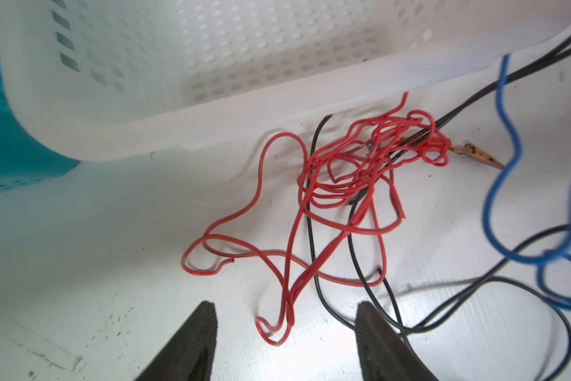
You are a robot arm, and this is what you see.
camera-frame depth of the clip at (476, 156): 0.202 metres
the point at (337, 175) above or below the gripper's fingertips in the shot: Above
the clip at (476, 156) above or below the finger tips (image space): Above
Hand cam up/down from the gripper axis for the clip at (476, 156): Up
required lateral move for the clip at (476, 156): Right
